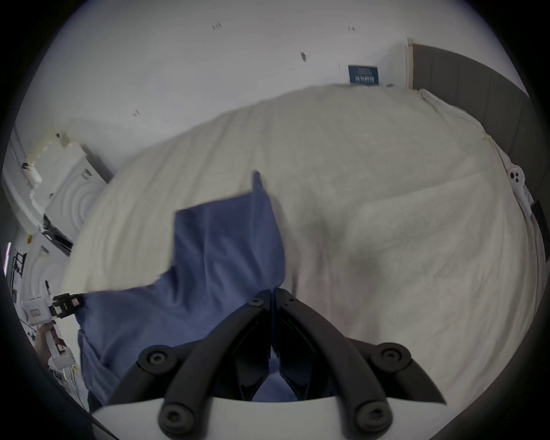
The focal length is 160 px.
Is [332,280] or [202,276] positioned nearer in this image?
[332,280]

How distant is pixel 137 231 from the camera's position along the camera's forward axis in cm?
26.8

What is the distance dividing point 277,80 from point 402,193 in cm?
78.9

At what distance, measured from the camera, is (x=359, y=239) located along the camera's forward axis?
0.518 feet

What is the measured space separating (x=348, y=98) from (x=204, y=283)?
2.026 ft

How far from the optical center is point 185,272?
0.187 meters

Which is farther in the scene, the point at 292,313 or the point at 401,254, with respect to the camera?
the point at 401,254

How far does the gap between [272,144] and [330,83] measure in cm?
67.4

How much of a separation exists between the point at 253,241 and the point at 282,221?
0.041m

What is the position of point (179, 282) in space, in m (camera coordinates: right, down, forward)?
(-0.124, 0.080, 0.178)

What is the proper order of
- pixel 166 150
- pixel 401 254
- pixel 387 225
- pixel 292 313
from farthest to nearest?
pixel 166 150 → pixel 387 225 → pixel 401 254 → pixel 292 313

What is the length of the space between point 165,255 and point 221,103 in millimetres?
808

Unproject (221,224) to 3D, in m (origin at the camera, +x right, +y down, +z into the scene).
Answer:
(-0.072, 0.005, 0.211)

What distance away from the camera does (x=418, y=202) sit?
156 mm

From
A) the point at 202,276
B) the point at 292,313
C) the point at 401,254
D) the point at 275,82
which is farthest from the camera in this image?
the point at 275,82

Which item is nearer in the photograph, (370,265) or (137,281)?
(370,265)

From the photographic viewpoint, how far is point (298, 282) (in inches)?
5.98

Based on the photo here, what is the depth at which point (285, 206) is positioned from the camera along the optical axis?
206 mm

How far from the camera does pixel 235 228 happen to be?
20.3 cm

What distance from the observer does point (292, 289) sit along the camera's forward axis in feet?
0.488

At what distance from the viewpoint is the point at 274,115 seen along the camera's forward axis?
1.367 ft

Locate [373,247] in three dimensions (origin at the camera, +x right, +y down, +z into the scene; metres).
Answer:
(0.102, 0.028, 0.149)

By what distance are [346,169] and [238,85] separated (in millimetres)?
759
